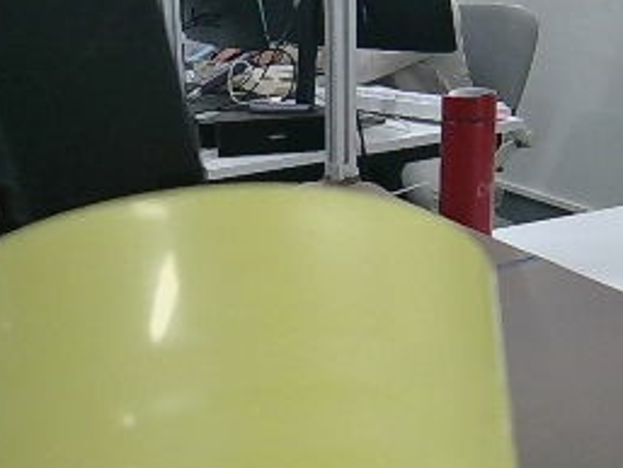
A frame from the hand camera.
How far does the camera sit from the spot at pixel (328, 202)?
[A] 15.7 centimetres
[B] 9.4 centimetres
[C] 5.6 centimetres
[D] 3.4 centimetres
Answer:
A
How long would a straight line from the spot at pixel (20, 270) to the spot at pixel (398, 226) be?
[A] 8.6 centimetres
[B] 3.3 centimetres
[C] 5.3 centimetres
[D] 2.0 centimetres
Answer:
C
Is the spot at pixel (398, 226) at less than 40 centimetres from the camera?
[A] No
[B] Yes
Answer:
B
